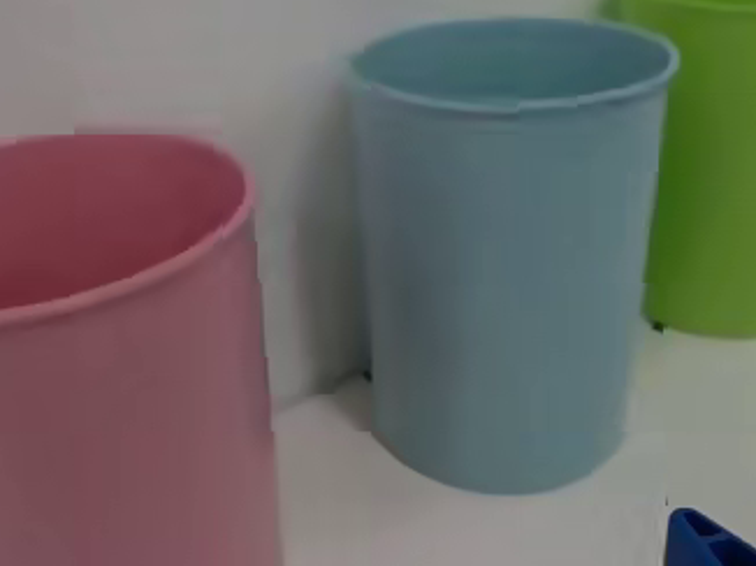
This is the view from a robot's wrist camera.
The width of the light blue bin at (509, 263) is 145 millimeters.
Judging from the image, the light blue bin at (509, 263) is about 269 millimeters long.
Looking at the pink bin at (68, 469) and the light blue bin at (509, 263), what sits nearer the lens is the pink bin.
